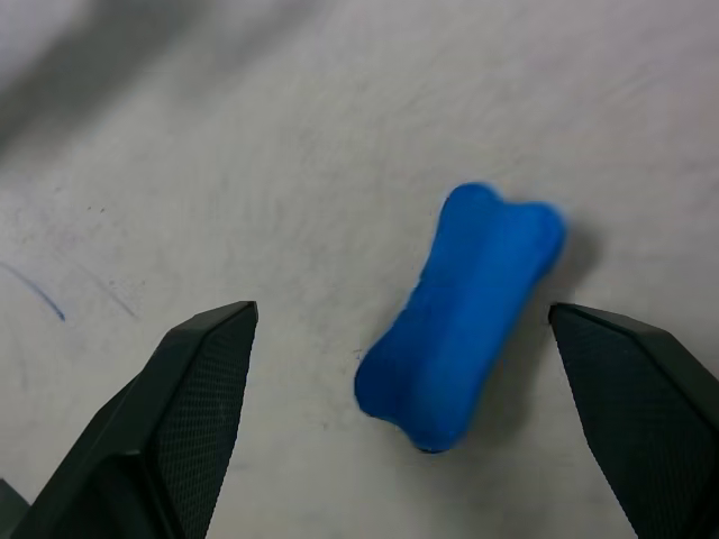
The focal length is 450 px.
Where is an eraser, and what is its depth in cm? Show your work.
Location: (460, 317)
Edges: (398, 426), (515, 202)
Span in pixels = sqrt((515 - 398)^2 + (426 - 202)^2) = 253 px
Actual span ≈ 6.6 cm
Depth = focal length * actual span / span in pixels = 450 * 6.6 / 253 = 11.7 cm
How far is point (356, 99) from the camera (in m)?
0.17
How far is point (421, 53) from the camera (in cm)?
16.3
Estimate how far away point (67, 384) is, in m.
0.18
